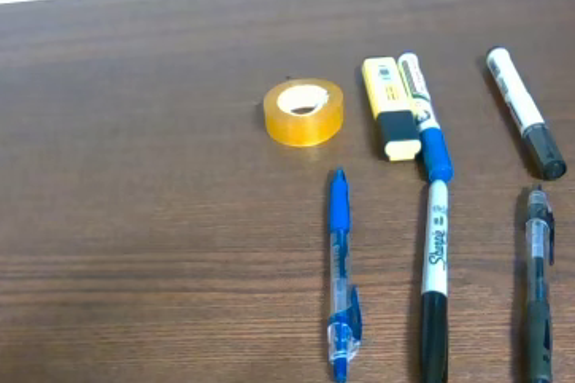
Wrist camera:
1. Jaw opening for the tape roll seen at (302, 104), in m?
Approx. 0.053 metres
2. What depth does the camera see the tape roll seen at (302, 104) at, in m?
Approx. 0.355 metres
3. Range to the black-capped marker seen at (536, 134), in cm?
Approx. 31.8 centimetres
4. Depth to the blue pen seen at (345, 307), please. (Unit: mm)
Approx. 252 millimetres
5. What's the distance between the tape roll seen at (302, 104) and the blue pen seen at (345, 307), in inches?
Approx. 6.5 inches
